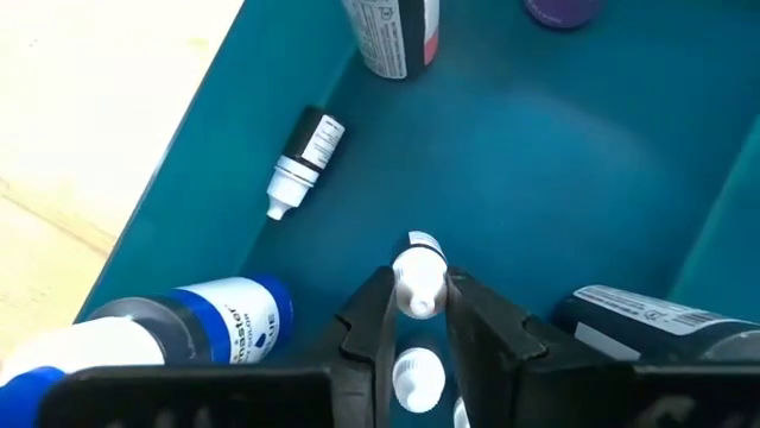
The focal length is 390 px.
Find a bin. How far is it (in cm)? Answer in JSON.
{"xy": [550, 153], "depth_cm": 16.4}
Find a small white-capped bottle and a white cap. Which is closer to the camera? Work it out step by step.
Small white-capped bottle: at (317, 132), depth ≈ 15.4 cm
White cap: at (418, 367), depth ≈ 12.6 cm
Compare the depths: 12.6 < 15.4
Closer: white cap
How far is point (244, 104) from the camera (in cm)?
12.7
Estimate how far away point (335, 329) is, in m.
0.068
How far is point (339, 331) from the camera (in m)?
0.068
